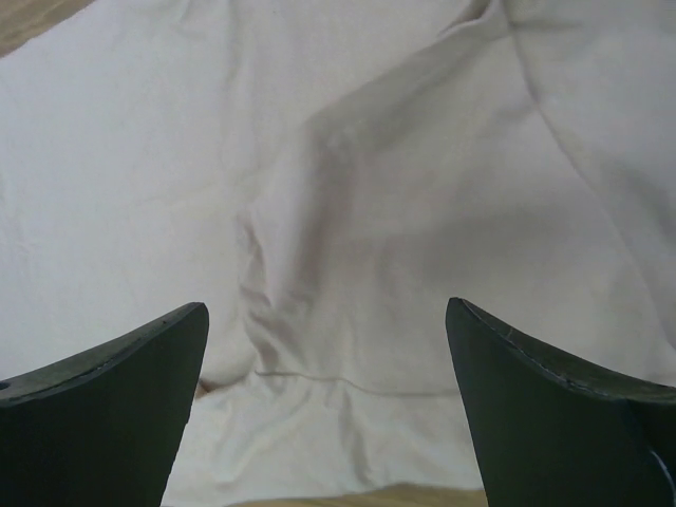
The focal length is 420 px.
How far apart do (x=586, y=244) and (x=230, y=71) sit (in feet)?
0.639

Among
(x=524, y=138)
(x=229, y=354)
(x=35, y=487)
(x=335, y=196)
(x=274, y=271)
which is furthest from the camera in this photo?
(x=229, y=354)

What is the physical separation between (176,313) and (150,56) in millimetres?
181

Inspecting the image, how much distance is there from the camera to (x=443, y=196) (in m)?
0.198

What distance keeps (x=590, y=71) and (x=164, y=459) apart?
0.203 metres

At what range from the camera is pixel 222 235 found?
0.819ft

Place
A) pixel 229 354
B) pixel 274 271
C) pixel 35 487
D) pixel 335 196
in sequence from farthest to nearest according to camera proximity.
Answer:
pixel 229 354 → pixel 274 271 → pixel 335 196 → pixel 35 487

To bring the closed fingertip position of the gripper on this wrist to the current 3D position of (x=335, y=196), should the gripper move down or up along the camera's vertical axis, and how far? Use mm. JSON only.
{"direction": "up", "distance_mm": 50}

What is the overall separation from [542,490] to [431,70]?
167 mm

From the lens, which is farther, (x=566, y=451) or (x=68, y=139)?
(x=68, y=139)

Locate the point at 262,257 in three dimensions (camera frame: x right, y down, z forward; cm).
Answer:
(-4.5, 0.0, 24.3)

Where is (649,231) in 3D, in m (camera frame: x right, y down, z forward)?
(0.128, -0.010, 0.171)

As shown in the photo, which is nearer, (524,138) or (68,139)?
(524,138)

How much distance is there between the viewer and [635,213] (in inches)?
6.73

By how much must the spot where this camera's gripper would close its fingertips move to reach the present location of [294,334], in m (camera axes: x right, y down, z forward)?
(-0.022, 0.027, 0.100)

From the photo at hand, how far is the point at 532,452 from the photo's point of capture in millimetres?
84

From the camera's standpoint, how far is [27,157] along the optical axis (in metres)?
0.296

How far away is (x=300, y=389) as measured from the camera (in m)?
0.257

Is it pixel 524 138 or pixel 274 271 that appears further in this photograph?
pixel 274 271

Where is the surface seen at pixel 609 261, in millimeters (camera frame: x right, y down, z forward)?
(117, 2, 179)

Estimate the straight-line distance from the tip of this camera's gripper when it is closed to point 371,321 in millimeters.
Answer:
83

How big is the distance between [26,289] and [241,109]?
9.93 inches

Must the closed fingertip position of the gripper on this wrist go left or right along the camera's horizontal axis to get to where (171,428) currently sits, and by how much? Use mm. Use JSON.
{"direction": "left", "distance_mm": 42}

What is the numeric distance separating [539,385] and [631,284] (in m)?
0.131

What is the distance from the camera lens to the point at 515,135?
18.0cm

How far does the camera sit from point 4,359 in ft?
1.220

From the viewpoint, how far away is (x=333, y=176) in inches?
8.47
